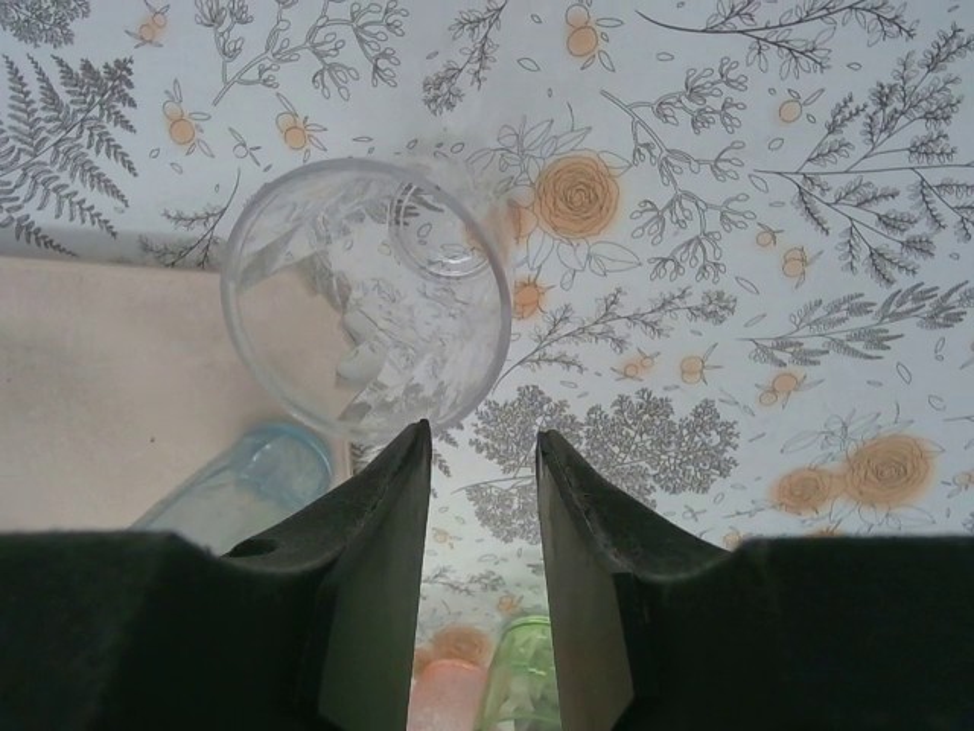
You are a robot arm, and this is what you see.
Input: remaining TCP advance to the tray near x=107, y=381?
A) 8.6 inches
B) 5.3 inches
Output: B) 5.3 inches
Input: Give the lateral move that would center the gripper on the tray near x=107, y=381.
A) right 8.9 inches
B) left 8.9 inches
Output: B) left 8.9 inches
